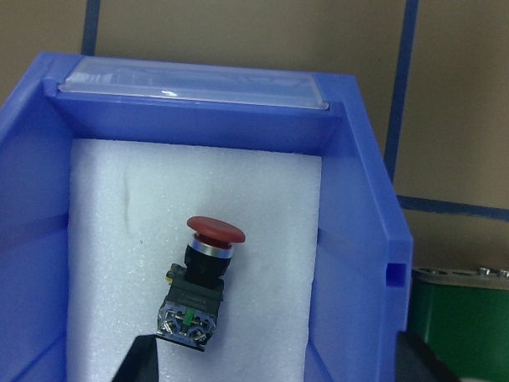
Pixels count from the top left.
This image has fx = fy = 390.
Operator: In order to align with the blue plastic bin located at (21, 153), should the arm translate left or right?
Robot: left
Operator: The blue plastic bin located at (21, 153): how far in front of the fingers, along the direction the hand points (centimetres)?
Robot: around 5.3 cm
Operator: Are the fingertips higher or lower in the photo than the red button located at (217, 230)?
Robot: lower
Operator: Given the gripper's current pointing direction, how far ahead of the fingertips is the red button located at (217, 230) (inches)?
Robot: around 3.1 in
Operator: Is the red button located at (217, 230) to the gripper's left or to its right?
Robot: left
